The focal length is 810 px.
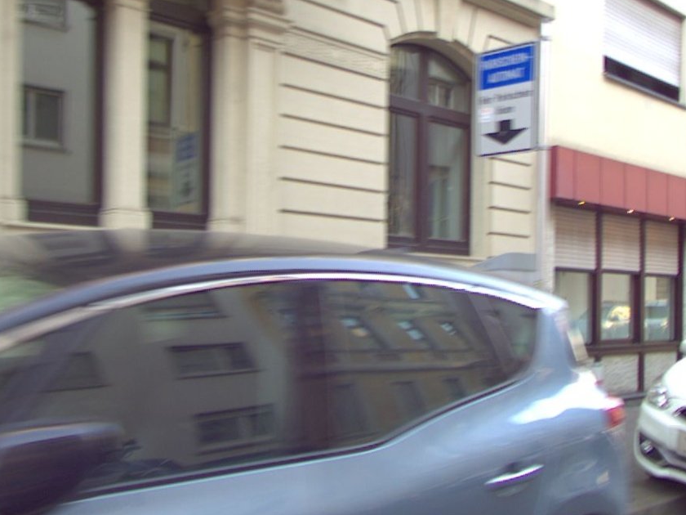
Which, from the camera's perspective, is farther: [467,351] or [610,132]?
[610,132]

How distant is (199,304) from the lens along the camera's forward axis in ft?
6.40

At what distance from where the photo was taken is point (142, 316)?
182cm

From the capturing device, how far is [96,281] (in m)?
1.76

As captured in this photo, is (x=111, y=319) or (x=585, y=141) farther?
(x=585, y=141)

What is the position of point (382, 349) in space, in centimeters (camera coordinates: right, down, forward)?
(12, 28, 250)

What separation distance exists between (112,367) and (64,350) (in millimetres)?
308

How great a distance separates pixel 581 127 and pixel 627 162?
2.50 ft

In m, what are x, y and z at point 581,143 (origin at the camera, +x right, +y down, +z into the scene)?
(2.91, -1.33, 10.32)

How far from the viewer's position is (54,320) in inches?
67.3

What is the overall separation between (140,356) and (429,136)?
6.49 metres

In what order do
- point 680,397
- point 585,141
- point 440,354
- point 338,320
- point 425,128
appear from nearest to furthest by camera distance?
point 338,320 < point 440,354 < point 680,397 < point 425,128 < point 585,141

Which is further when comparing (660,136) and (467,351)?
(660,136)

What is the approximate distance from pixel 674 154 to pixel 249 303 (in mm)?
11229

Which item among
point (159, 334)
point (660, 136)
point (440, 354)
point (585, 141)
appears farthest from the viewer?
point (660, 136)

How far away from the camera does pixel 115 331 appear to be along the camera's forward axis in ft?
5.65

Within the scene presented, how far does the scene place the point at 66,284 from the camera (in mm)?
1795

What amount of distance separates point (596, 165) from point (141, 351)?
847cm

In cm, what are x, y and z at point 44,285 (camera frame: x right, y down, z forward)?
(-64, 6, 170)

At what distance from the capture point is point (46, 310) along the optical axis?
1616 millimetres

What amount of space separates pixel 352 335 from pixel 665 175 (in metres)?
10.2

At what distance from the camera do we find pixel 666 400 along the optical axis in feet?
21.0

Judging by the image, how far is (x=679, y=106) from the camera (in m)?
12.2
